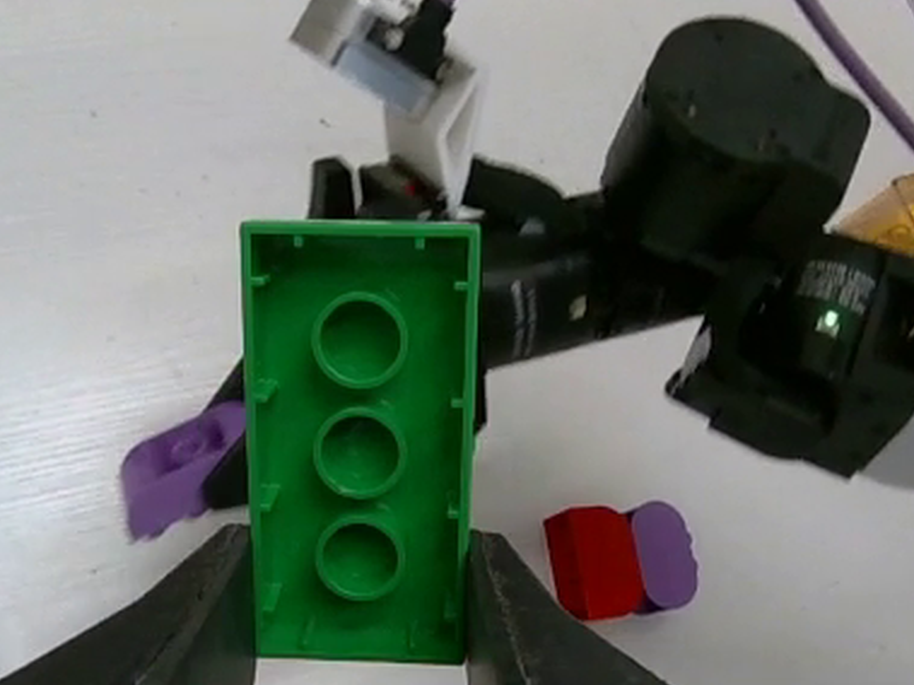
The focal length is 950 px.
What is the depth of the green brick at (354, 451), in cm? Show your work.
Real size ≈ 6.6 cm
Endpoints: (350, 660), (360, 221)
Size in the image = √((360 - 350)² + (660 - 221)²) = 439 px
Distance = focal length · real size / size in the image = 950 · 6.6 / 439 = 14.3 cm
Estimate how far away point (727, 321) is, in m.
0.330
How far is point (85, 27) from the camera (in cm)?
55.5
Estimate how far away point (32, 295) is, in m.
0.498
